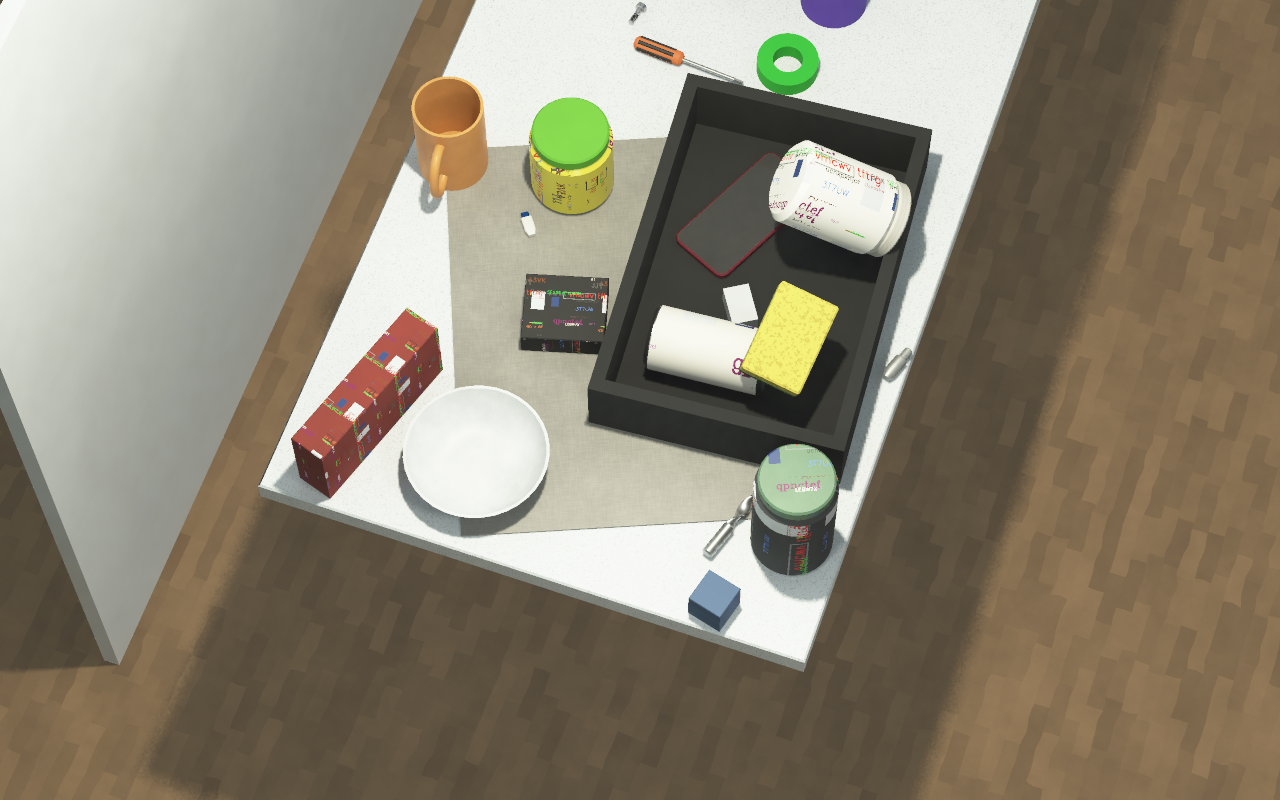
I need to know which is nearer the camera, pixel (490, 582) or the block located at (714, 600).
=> the block located at (714, 600)
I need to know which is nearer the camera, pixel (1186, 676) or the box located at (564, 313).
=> the box located at (564, 313)
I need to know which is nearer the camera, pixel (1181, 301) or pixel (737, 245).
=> pixel (737, 245)
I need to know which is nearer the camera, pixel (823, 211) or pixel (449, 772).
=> pixel (823, 211)
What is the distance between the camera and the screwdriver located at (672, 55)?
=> 338 centimeters
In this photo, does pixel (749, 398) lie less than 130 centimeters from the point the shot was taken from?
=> no
